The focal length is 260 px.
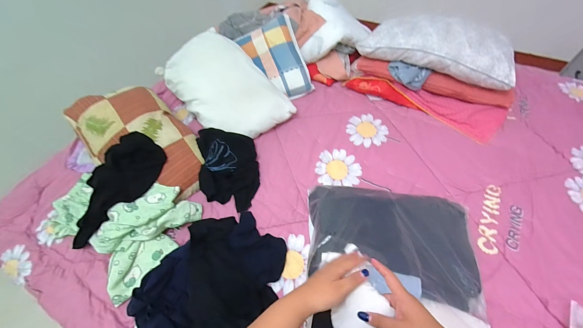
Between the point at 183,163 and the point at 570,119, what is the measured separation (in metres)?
1.470

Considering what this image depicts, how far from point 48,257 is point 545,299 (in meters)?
1.427

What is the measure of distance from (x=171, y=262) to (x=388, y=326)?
0.581 m

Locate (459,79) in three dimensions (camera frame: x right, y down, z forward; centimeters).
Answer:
(64.0, -32.3, 97.1)

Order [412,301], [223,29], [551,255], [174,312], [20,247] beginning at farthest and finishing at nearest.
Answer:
[223,29]
[20,247]
[551,255]
[174,312]
[412,301]

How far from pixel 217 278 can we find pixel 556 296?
2.922 feet

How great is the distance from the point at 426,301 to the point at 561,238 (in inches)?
20.68

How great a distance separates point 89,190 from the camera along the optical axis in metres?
0.917

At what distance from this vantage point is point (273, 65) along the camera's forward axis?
3.752 ft

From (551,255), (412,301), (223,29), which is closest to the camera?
(412,301)

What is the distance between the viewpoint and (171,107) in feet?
3.771

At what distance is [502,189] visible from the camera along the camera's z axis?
2.821 feet

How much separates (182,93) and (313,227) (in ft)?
2.528

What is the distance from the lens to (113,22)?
1129 mm

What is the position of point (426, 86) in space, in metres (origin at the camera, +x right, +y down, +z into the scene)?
(0.546, -0.313, 1.030)

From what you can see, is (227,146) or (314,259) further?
(227,146)

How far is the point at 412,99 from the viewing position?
3.520 ft

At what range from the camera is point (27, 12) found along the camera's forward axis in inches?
35.62

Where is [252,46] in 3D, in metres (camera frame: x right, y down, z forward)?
(-0.179, -0.538, 1.166)

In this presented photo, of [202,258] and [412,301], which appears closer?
[412,301]

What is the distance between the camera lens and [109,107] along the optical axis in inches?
36.12

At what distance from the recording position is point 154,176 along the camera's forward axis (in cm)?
84.7

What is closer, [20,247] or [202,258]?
[202,258]
